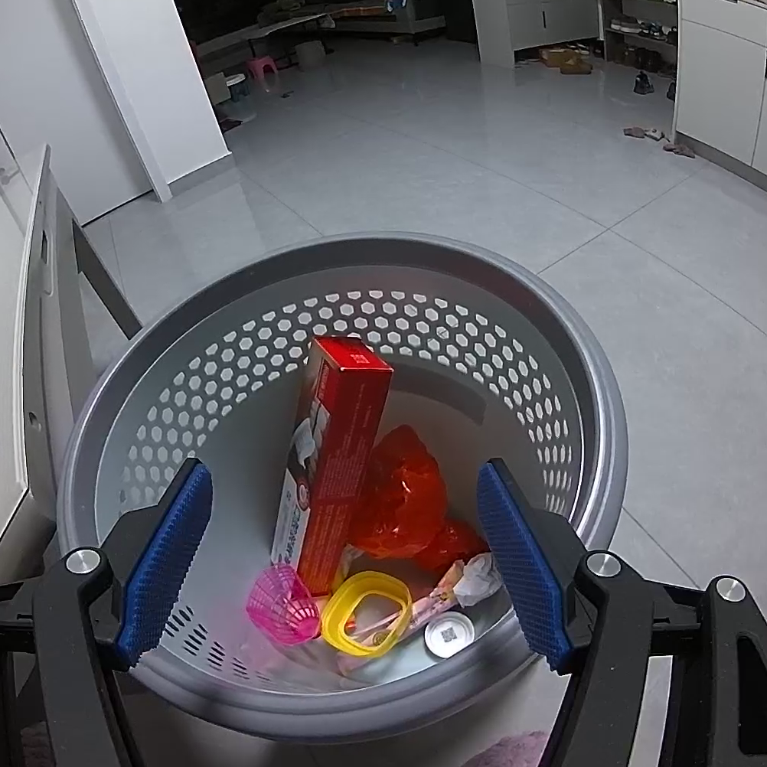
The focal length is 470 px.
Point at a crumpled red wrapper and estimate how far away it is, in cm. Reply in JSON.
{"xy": [407, 503], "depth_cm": 30.3}
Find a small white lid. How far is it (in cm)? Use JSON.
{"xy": [449, 634], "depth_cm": 33.2}
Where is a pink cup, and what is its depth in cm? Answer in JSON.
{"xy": [282, 614], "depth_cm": 31.5}
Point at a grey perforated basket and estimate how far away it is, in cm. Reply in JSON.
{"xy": [591, 373], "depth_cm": 17.2}
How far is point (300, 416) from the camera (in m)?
0.328
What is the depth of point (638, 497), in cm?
78.6
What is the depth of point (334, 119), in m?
2.492
